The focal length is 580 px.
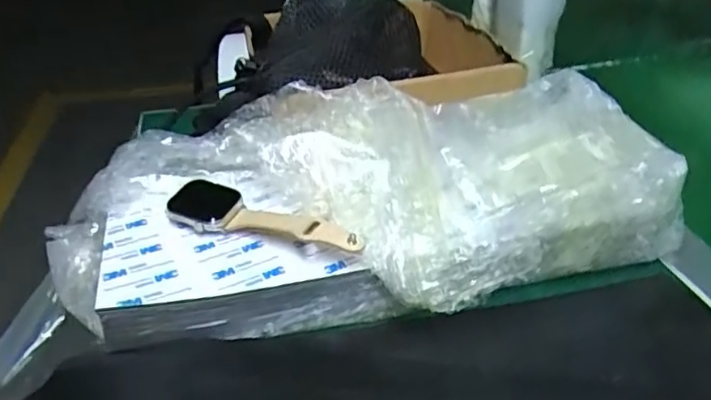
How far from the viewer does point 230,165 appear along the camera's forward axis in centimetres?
39.8

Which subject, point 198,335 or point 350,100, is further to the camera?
point 350,100

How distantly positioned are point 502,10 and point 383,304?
33.5 cm

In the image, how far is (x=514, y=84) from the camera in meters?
0.444

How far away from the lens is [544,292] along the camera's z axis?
361mm

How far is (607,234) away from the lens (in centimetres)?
34.9

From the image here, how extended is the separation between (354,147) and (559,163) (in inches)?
5.34

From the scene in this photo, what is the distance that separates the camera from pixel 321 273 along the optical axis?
328 mm

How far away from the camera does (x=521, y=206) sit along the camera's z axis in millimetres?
328

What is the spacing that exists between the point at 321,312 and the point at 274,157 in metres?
0.104

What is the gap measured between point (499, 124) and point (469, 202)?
77 mm

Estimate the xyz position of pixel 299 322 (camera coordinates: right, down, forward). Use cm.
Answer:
(-3.2, 7.0, 33.2)

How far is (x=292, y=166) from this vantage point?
37.1cm

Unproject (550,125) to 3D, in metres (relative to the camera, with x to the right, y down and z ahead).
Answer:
(0.137, -0.053, 0.412)

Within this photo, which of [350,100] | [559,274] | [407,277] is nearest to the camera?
[407,277]

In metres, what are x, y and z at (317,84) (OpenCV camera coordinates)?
(-0.026, -0.081, 0.408)

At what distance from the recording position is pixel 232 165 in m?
0.398

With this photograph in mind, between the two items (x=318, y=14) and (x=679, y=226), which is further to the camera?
(x=318, y=14)

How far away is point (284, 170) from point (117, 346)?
140 mm

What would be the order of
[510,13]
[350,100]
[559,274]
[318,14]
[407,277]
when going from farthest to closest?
1. [510,13]
2. [318,14]
3. [350,100]
4. [559,274]
5. [407,277]

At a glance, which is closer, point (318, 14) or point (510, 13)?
point (318, 14)

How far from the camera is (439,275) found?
312 mm

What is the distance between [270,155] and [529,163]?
169 mm
